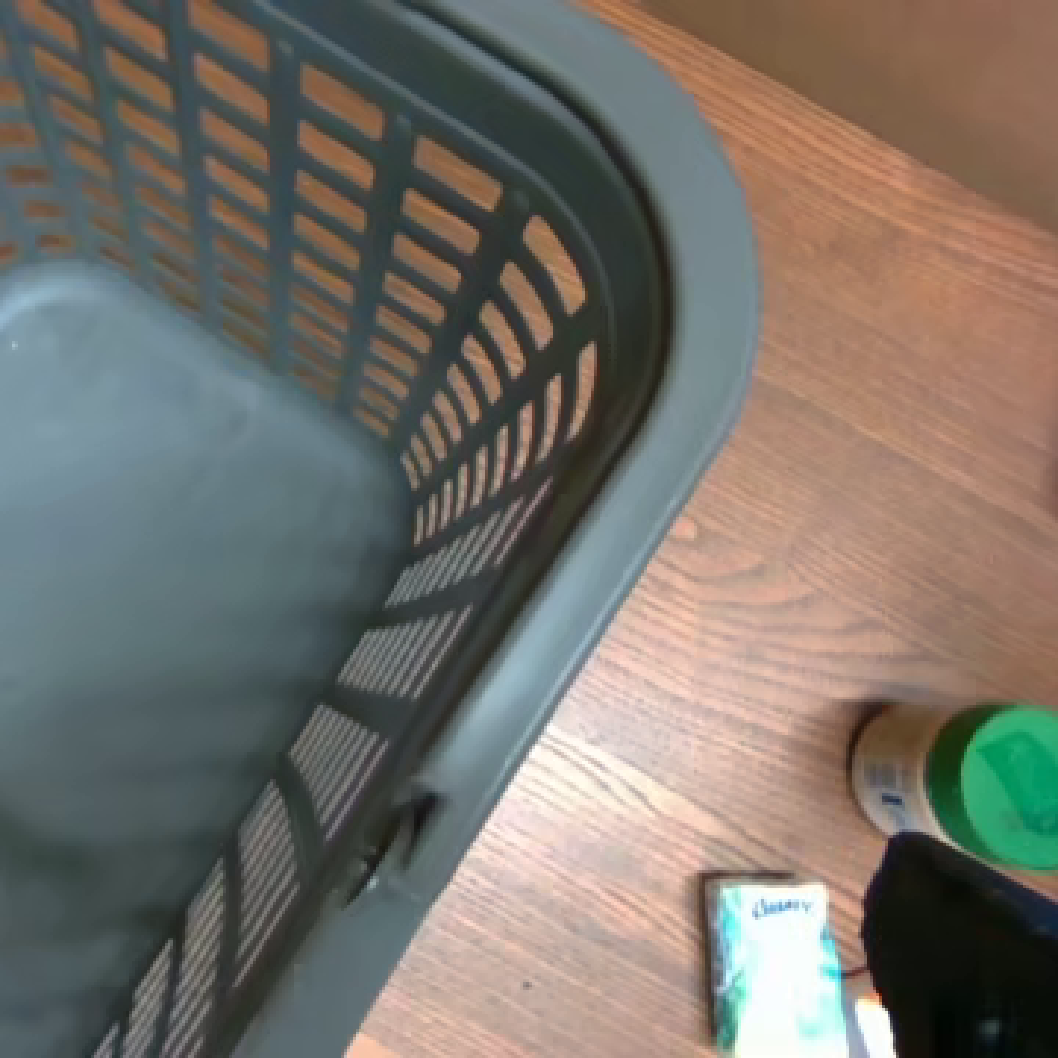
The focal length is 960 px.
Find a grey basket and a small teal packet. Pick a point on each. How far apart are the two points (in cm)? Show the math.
Grey basket: at (113, 357), depth ≈ 43.6 cm
Small teal packet: at (768, 915), depth ≈ 42.0 cm
Offset in the image plane ≈ 38.6 cm
Depth offset = 43.6 - 42.0 = 1.6 cm
Distance = √(offset in the image plane² + depth offset²) = √(38.6² + 1.6²) = 38.6 cm
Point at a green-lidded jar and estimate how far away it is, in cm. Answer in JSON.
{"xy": [983, 777], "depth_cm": 38.3}
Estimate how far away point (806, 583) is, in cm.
48.1
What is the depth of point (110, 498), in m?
0.427
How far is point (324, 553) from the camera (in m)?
0.429
